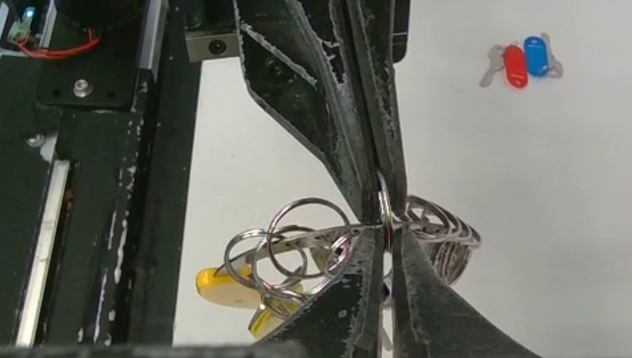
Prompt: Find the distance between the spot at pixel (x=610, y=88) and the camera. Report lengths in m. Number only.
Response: 0.522

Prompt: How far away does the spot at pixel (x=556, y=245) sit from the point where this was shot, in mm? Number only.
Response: 452

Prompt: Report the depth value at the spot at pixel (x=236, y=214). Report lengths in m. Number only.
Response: 0.452

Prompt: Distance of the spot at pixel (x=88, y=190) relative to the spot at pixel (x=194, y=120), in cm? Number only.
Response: 9.8

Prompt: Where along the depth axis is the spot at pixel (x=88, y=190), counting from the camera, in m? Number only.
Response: 0.453

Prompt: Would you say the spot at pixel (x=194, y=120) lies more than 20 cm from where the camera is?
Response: yes

